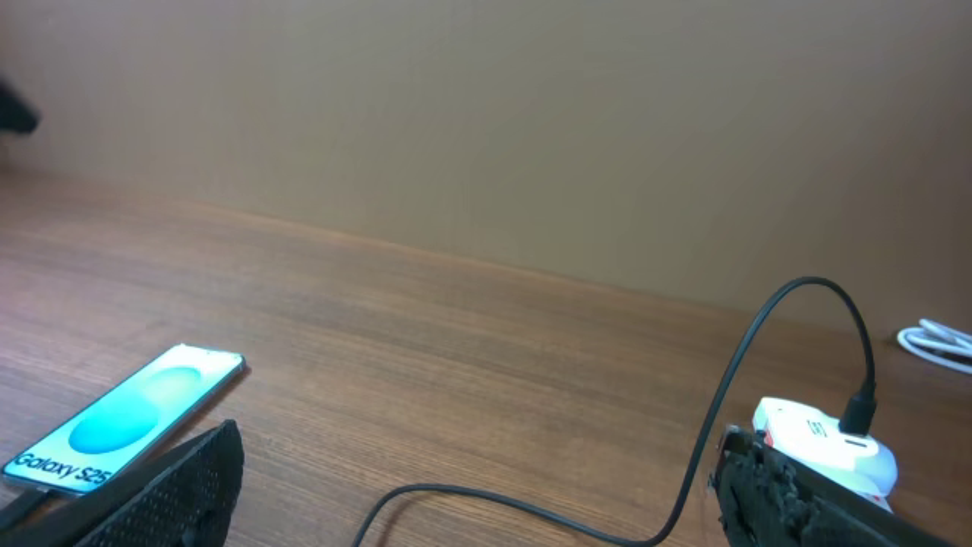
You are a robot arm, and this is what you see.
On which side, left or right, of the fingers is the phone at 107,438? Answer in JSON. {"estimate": "left"}
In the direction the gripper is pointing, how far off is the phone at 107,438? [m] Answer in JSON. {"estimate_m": 0.167}
